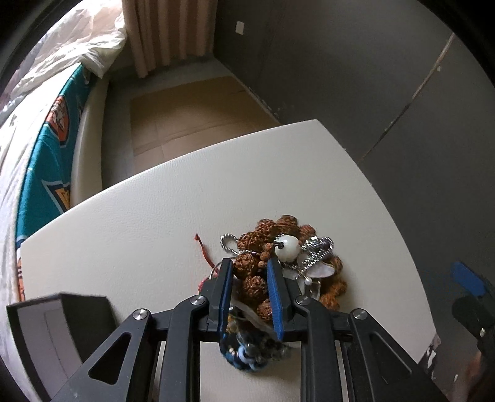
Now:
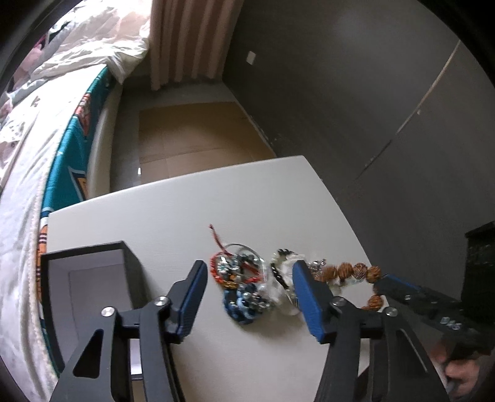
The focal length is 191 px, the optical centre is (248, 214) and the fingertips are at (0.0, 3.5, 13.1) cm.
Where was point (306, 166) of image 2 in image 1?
[320, 130]
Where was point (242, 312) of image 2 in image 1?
[246, 364]
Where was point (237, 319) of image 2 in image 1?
[241, 368]
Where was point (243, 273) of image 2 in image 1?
[242, 316]
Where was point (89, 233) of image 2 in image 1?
[61, 259]
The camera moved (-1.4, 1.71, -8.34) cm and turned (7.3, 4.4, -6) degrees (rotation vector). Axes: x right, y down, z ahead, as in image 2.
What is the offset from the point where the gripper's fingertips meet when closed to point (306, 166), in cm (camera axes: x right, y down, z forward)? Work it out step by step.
Same point in image 1: (320, 130)
Lens distortion: too large to triangulate
Estimated depth ≈ 31.9 cm
Right of the camera ≈ 10.2 cm
Down from the camera ≈ -8.6 cm
From the fingertips = (right, down, depth) - fingertips = (10.2, -8.6, 31.9) - (0.0, 3.5, 13.1) = (10.2, -12.1, 18.8) cm
Between the fingers? no
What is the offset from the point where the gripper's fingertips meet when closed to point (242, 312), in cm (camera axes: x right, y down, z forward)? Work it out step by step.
Same point in image 1: (246, 364)
Lens distortion: too large to triangulate
Estimated depth ≈ 17.1 cm
Right of the camera ≈ -0.6 cm
Down from the camera ≈ 9.6 cm
From the fingertips = (right, down, depth) - fingertips = (-0.6, 9.6, 17.1) - (0.0, 3.5, 13.1) = (-0.6, 6.1, 4.0) cm
Between the fingers? no
